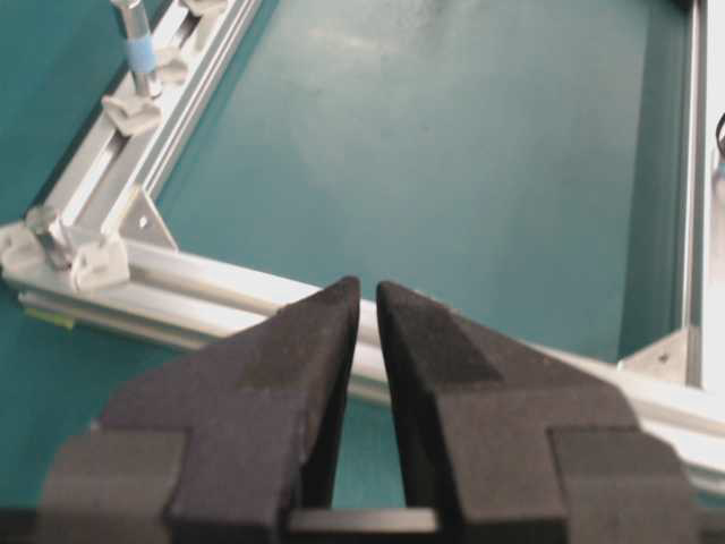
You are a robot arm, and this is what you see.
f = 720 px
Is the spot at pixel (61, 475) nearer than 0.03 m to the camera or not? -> nope
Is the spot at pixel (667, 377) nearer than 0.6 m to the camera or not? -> yep
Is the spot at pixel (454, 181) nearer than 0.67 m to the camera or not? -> yep
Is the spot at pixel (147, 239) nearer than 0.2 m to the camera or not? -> nope
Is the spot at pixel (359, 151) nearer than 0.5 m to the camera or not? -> yep
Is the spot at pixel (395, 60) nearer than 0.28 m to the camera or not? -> nope
